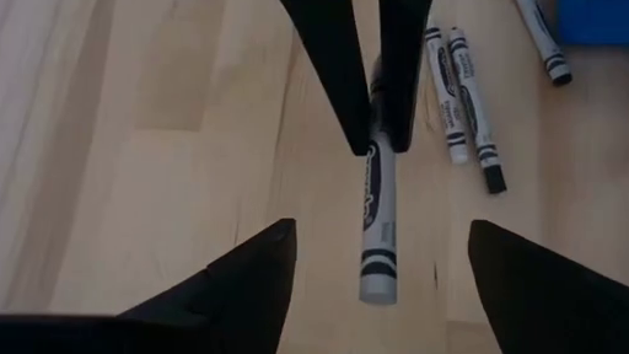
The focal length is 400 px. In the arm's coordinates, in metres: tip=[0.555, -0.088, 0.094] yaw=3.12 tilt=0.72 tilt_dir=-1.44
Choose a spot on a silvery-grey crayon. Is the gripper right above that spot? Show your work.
Silvery-grey crayon: at (377, 235)
Spot straight below the gripper: (387, 240)
Gap right in the image: about -0.002 m
Gap up in the image: about -0.001 m
Image right, in the arm's axes = (cos(yaw), sin(yaw)) = (cos(3.12), sin(3.12)) = (-1.000, 0.022)
Image up, in the arm's axes = (-sin(yaw), cos(yaw)) = (-0.022, -1.000)
Move = gap right * image right + gap up * image up = -0.002 * (-1.000, 0.022) + (-0.001) * (-0.022, -1.000) = (0.002, 0.001) m
Goal = tip + move = (0.555, -0.088) + (0.002, 0.001) = (0.557, -0.087) m
Length of the move = sqrt(0.002^2 + 0.001^2) = 0.002 m
Lined up (within 0.02 m)? 0.002 < 0.02, so yes
